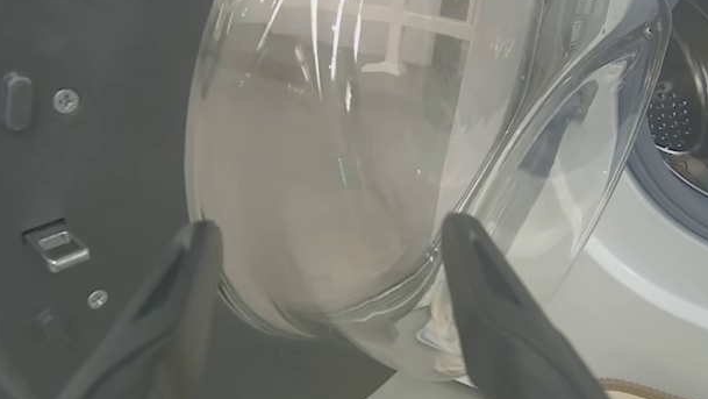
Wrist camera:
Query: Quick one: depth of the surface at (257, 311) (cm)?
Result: around 25.8 cm
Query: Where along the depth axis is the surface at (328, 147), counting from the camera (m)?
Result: around 0.217 m
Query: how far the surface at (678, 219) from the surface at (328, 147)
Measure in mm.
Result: around 445 mm
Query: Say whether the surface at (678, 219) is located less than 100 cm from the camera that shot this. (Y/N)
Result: Y
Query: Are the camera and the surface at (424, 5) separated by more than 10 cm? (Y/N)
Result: Y
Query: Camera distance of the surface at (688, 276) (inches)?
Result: around 21.6 in
